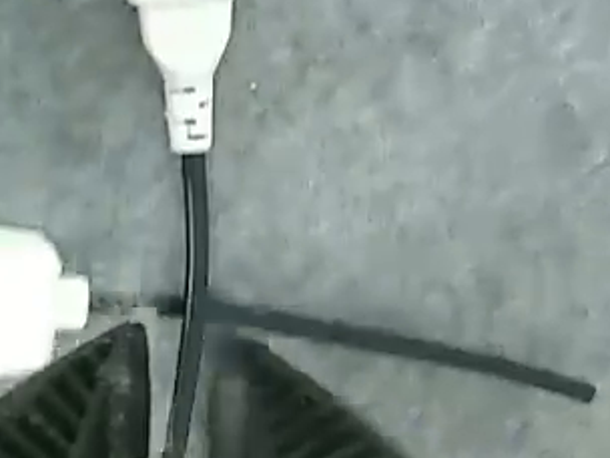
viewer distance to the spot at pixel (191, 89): 0.19 m
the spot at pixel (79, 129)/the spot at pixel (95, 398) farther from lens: The spot at pixel (79, 129)
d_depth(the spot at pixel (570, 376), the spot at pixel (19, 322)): 0.06 m
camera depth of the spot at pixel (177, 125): 0.20 m
